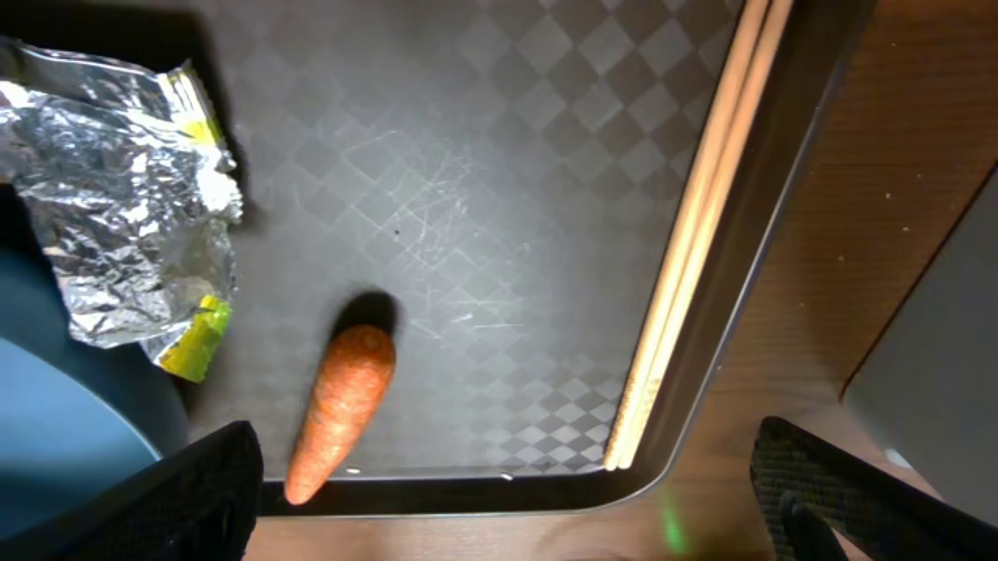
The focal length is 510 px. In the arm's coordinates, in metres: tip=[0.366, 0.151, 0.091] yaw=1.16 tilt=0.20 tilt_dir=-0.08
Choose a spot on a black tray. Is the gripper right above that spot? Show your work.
Black tray: at (465, 133)
Where the gripper would land: (477, 208)
Gap right in the image ≈ -0.003 m
Gap up in the image ≈ 0.028 m
Image right, in the arm's axes = (cos(yaw), sin(yaw)) = (cos(1.16), sin(1.16)) = (0.399, 0.917)
Image up, in the arm's axes = (-sin(yaw), cos(yaw)) = (-0.917, 0.399)
Move = gap right × image right + gap up × image up = -0.003 × (0.399, 0.917) + 0.028 × (-0.917, 0.399) = (-0.027, 0.008) m
New position = tip + move = (0.366, 0.151) + (-0.027, 0.008) = (0.339, 0.159) m
Length of the move = √((-0.027)² + 0.008²) = 0.028 m
Lined up (within 0.02 m)? 0.028 ≥ 0.02, so no
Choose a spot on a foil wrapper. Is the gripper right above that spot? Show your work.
Foil wrapper: at (116, 158)
Where the gripper would land: (477, 208)
Gap right in the image ≈ -0.109 m
Gap up in the image ≈ 0.025 m
Image right, in the arm's axes = (cos(yaw), sin(yaw)) = (cos(1.16), sin(1.16)) = (0.399, 0.917)
Image up, in the arm's axes = (-sin(yaw), cos(yaw)) = (-0.917, 0.399)
Move = gap right × image right + gap up × image up = -0.109 × (0.399, 0.917) + 0.025 × (-0.917, 0.399) = (-0.066, -0.090) m
New position = tip + move = (0.366, 0.151) + (-0.066, -0.090) = (0.300, 0.061) m
Length of the move = √((-0.066)² + (-0.090)²) = 0.112 m
Lined up (within 0.02 m)? 0.112 ≥ 0.02, so no
